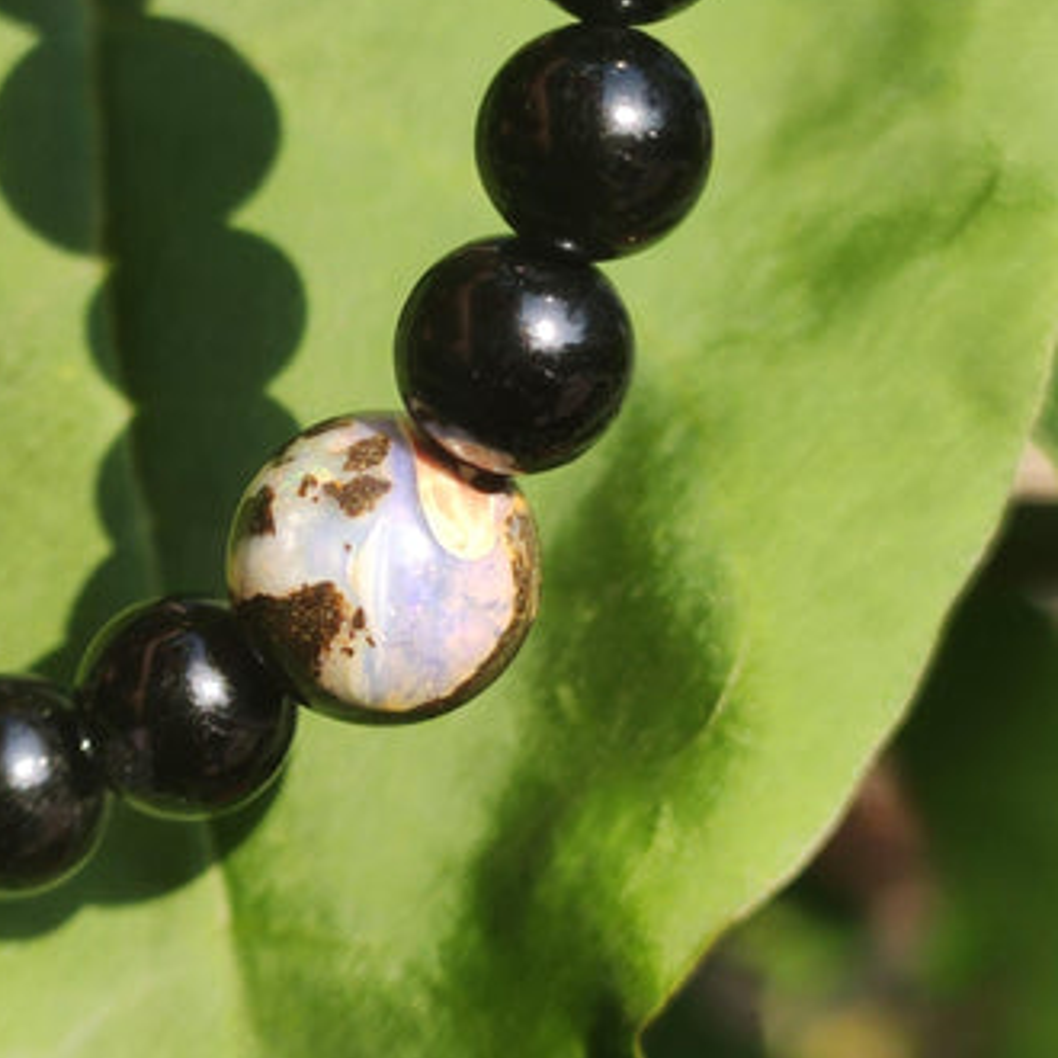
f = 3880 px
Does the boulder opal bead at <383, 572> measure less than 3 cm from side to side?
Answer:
Yes
